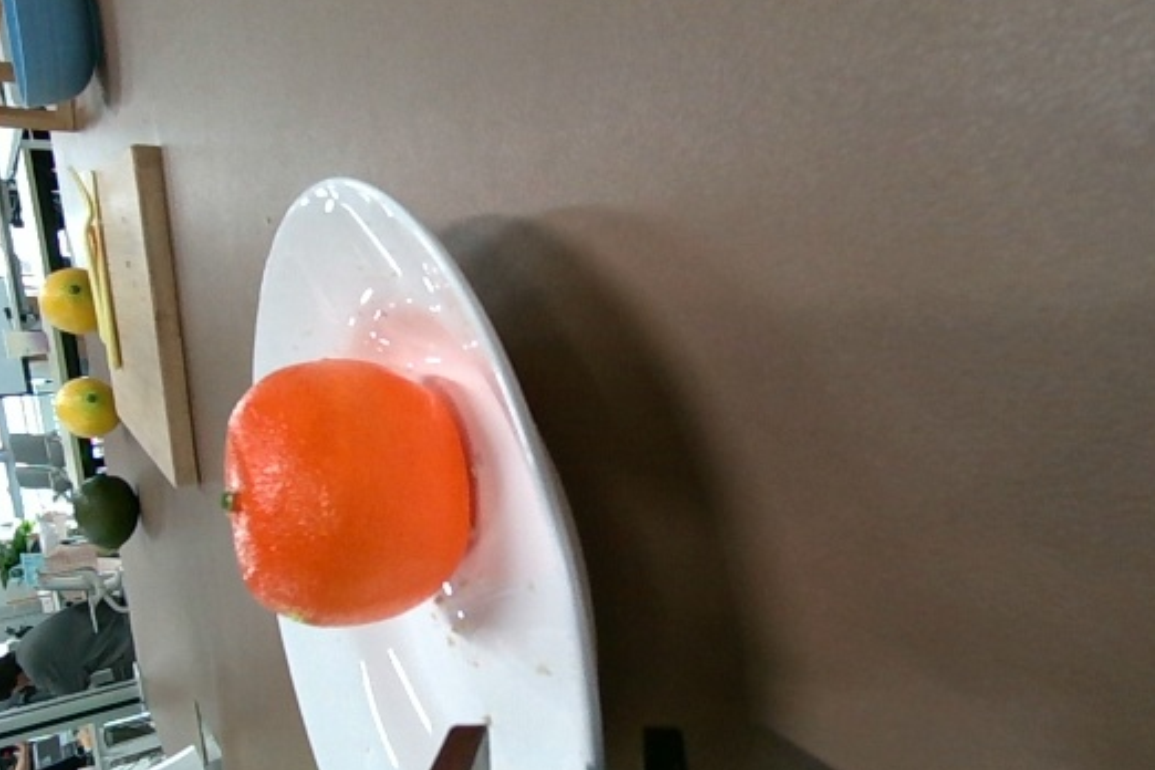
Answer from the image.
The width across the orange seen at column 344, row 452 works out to 6 cm.
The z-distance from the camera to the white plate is 24 cm.
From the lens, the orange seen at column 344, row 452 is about 21 cm away.
